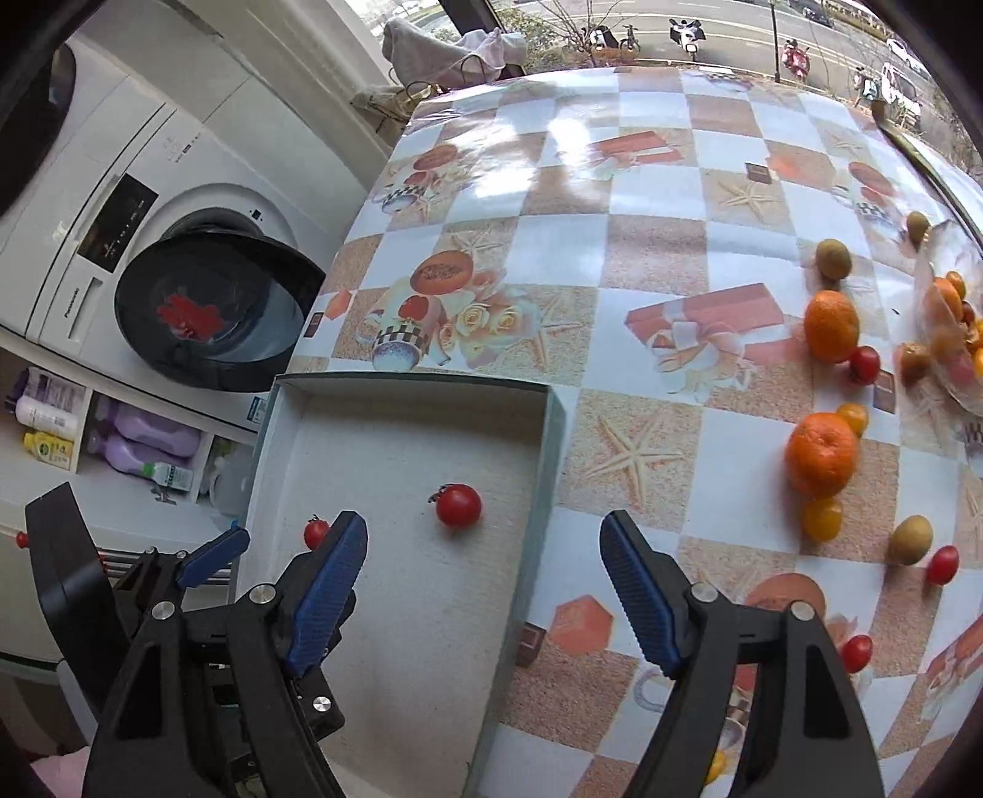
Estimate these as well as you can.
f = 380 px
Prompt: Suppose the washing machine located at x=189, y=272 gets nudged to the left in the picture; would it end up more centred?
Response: no

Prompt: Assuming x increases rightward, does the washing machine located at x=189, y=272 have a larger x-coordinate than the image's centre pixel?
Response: no

